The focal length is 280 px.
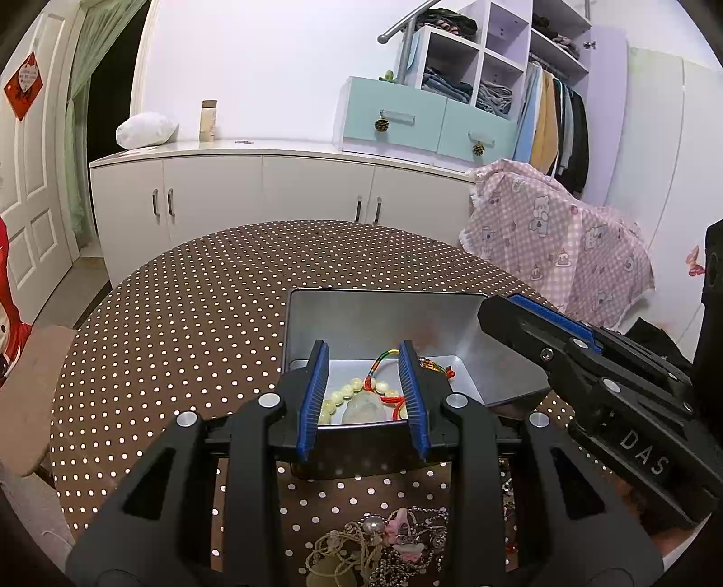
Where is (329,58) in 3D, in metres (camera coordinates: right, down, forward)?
(-0.156, -1.017, 0.985)

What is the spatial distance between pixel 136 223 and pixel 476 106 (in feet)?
4.725

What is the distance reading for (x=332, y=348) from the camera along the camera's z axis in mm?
197

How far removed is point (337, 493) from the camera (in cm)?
11.9

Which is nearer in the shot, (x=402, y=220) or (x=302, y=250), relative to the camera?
(x=302, y=250)

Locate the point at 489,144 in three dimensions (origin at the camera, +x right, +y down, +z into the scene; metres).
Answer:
(0.525, -0.563, 0.981)

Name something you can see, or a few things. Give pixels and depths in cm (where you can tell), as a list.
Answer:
- shiny metal box (379, 325): 19.1 cm
- pale stone pendant (364, 410)
- small pink charm (403, 534)
- pale green bead bracelet (339, 397)

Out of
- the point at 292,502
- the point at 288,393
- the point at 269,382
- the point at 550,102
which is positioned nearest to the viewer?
the point at 288,393

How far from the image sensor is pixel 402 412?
0.167 metres

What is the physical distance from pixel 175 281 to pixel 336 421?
0.730 ft

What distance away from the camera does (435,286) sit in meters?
0.330

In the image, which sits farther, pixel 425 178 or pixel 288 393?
pixel 425 178

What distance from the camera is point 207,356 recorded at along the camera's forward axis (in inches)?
7.21

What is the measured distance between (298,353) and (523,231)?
89.3 centimetres

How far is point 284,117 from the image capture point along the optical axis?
110.6 centimetres

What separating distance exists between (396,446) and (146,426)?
154 mm

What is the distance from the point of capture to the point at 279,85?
1016 millimetres

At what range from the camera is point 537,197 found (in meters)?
0.753
